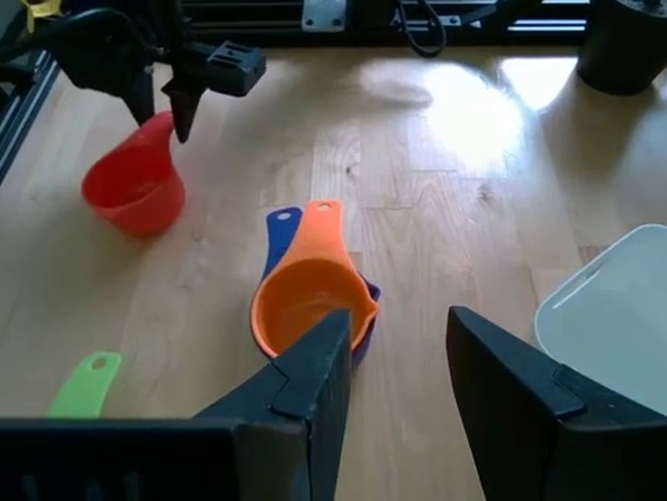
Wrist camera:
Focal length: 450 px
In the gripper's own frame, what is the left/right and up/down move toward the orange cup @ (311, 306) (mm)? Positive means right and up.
(-47, -87)
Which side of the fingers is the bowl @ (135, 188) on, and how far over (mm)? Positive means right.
-212
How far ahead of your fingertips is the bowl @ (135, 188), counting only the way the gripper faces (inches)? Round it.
12
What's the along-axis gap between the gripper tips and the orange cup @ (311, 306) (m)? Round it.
0.19
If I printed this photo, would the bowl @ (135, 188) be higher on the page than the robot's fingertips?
yes
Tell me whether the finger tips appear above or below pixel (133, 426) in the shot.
above
